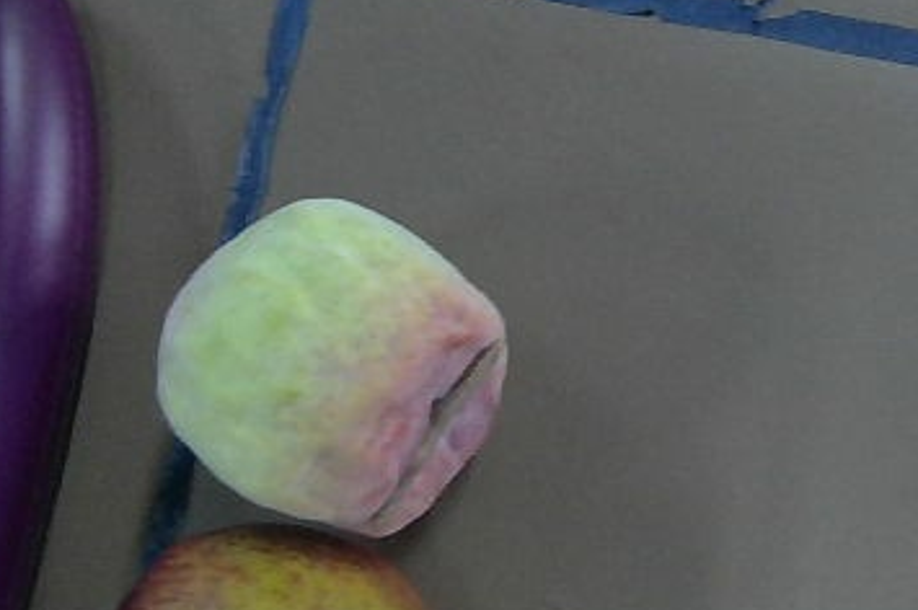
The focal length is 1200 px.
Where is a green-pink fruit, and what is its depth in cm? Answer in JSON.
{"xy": [332, 360], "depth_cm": 25.1}
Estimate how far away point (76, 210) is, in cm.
31.3
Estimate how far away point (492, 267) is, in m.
0.328
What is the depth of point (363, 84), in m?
0.336
